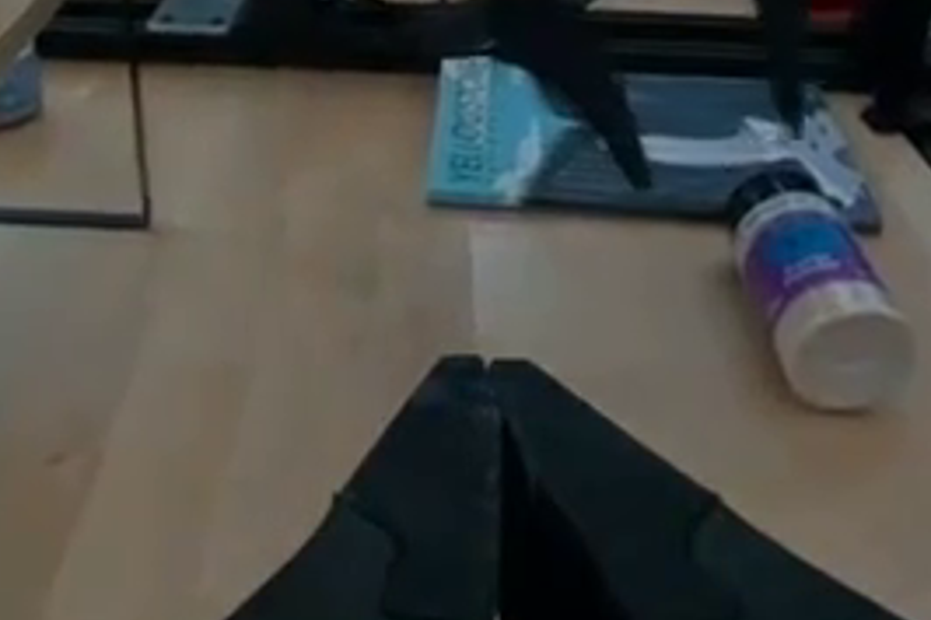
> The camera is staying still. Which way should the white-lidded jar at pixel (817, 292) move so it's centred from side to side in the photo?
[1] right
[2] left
[2]
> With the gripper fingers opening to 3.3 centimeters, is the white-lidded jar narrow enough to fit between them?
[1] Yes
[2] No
[2]
